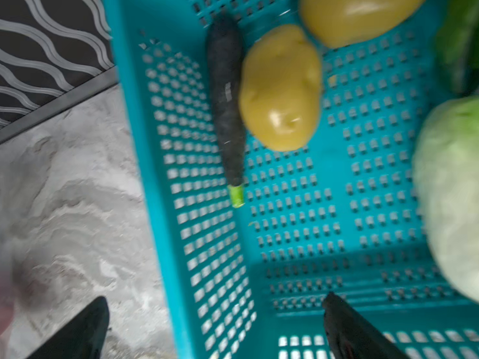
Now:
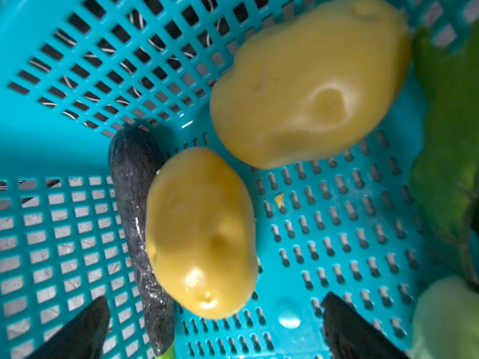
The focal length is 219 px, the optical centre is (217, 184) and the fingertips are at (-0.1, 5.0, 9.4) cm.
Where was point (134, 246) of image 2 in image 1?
[221, 108]
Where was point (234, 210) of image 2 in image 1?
[316, 64]
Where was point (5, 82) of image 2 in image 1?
out of view
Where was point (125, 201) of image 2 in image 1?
[221, 68]
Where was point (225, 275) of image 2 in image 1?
[307, 107]
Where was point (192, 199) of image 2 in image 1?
[289, 53]
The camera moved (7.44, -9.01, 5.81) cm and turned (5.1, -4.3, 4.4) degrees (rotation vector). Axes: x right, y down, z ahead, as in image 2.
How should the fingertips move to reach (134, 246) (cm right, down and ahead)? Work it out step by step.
Same point in image 1: (221, 108)
Lens distortion: small, but non-square pixels can throw off triangulation
Depth by eye ≈ 15.2 cm
Right of the camera ≈ -5.8 cm
Down from the camera ≈ 4.1 cm
Offset = (right, down, depth) − fingertips = (-5.8, 4.1, 15.2) − (-0.1, 5.0, 9.4) = (-5.7, -0.9, 5.8) cm
Would the fingertips close on that exact spot? no
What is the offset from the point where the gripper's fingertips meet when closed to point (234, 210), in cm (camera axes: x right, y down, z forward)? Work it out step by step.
Same point in image 1: (316, 64)
Lens distortion: small, but non-square pixels can throw off triangulation
Depth by eye ≈ 11.1 cm
Right of the camera = (x − centre x) × depth / focal length = (234 − 217) × 11.1 / 219 = 0.9 cm
Down from the camera = (y − centre y) × depth / focal length = (210 − 184) × 11.1 / 219 = 1.3 cm
Offset = (right, down, depth) − fingertips = (0.9, 1.3, 11.1) − (-0.1, 5.0, 9.4) = (1.0, -3.7, 1.7) cm
Would the fingertips close on that exact spot? no
